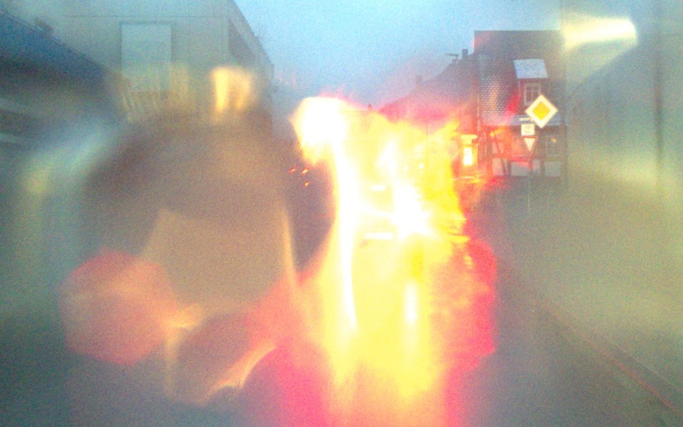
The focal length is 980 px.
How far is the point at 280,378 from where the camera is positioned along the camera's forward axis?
7.54 meters

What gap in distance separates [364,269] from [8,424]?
37.4 ft

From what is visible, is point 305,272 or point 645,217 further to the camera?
point 305,272

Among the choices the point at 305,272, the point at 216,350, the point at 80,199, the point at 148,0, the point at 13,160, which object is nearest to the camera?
the point at 216,350

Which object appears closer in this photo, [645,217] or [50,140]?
[645,217]

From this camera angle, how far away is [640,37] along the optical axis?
13620mm

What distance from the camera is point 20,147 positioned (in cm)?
2377

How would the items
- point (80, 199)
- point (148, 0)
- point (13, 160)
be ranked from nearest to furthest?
point (80, 199) < point (13, 160) < point (148, 0)

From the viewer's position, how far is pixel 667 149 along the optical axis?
13.6 m

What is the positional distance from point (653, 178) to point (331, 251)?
6.32 metres

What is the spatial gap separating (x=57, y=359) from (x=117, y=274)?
180 cm

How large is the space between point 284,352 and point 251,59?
2484 inches

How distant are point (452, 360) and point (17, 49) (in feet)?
55.1

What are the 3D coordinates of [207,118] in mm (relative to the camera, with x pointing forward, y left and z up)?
(54437, 7316, 4985)

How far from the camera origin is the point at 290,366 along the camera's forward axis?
794 centimetres

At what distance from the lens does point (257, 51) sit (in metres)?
69.8

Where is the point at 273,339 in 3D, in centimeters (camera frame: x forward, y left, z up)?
(933, 62, -112)

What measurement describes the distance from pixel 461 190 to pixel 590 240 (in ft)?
73.5

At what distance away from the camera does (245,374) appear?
7936 millimetres

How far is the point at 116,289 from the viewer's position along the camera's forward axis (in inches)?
745

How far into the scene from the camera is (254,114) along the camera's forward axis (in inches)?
2763

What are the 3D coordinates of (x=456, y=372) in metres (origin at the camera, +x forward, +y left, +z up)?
(7.73, -0.91, -1.20)

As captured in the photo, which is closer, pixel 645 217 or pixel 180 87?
pixel 645 217
